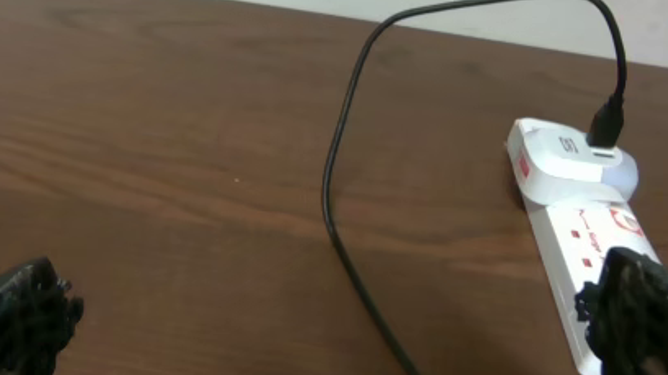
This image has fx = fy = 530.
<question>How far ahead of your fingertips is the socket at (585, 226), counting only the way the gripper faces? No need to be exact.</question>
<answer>Approximately 8 in.</answer>
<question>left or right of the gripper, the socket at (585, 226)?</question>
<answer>Right.</answer>
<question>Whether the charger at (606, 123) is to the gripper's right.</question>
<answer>Yes.</answer>
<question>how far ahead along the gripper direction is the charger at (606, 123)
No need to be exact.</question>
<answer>Approximately 9 in.</answer>
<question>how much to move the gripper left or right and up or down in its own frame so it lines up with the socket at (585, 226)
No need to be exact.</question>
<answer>Right: 6 in; down: 5 in.</answer>
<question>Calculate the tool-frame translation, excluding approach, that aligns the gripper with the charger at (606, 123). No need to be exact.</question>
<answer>Right: 7 in; down: 3 in.</answer>
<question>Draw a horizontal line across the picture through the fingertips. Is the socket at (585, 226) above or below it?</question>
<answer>Above.</answer>
